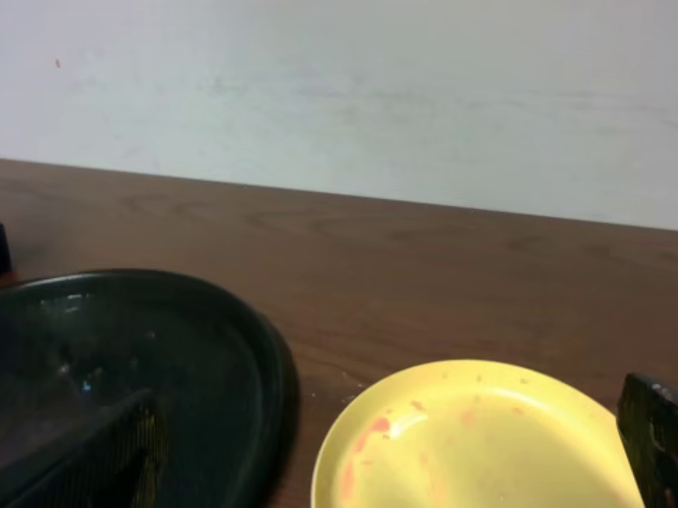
Compare the depth of the spot at pixel (319,247) and the spot at pixel (38,306). Which is farther?
a. the spot at pixel (319,247)
b. the spot at pixel (38,306)
a

Depth to the spot at pixel (12,85), please.
a. 36.5 centimetres
b. 78.6 centimetres
c. 53.6 centimetres
d. 24.9 centimetres
b

Roughly how far is the spot at pixel (670,370) from the spot at pixel (12,85) in the actual scene?
a. 97.7 centimetres
b. 143.8 centimetres
c. 211.7 centimetres
d. 66.4 centimetres
a

Find which of the spot at pixel (670,370) and the spot at pixel (425,270) lies farther from the camera.
a. the spot at pixel (670,370)
b. the spot at pixel (425,270)
b

how far away is the spot at pixel (257,143) from the camera in this shot
a. 68.0 centimetres
b. 115.0 centimetres
a

How far off is the spot at pixel (257,143) from the spot at pixel (319,247)?
a. 14.0 centimetres
b. 23.7 centimetres
b

